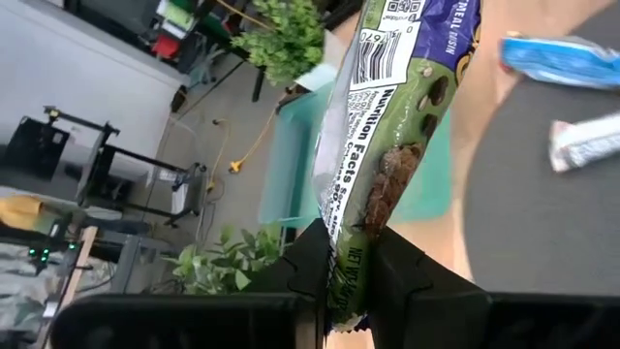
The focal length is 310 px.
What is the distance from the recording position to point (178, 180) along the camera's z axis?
130.17 inches

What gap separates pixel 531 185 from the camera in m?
0.259

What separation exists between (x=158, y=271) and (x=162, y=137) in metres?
2.375

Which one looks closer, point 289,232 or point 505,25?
point 505,25

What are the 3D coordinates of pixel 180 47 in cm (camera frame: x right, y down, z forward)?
(-104.5, -103.1, 246.2)

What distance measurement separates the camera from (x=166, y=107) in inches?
189.78

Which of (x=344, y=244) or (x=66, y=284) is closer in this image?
(x=344, y=244)

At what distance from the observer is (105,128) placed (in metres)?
2.718

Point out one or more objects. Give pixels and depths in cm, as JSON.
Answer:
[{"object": "bar", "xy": [346, 261], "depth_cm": 8.1}]

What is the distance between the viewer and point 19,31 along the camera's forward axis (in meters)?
3.605

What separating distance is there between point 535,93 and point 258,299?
0.332m

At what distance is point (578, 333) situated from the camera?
1.36 inches

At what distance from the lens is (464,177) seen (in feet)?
1.010

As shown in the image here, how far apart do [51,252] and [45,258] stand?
9.5 centimetres

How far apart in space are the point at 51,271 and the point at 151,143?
2.442 metres

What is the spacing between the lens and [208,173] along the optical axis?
3257 millimetres

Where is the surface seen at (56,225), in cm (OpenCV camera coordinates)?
(-211.6, 39.6, 256.1)

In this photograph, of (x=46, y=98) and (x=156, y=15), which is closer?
(x=156, y=15)
